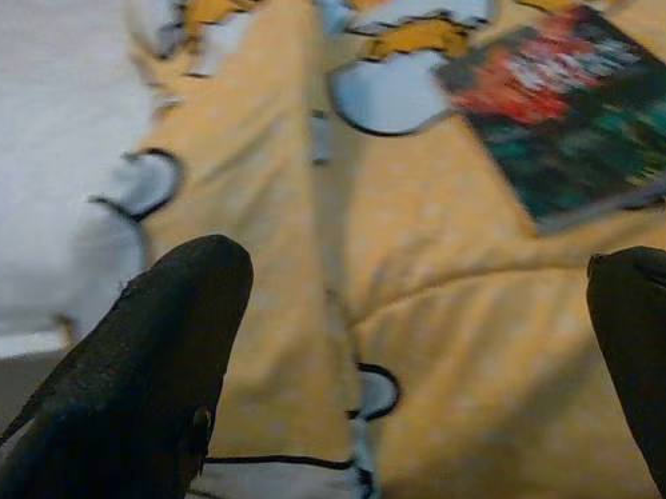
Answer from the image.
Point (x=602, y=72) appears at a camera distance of 0.380 metres.
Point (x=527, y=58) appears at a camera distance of 0.417 metres.
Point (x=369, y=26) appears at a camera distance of 0.536 metres.
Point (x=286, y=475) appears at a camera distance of 0.373 metres.
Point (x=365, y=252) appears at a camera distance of 0.354 metres.
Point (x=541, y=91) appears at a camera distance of 0.392 metres.
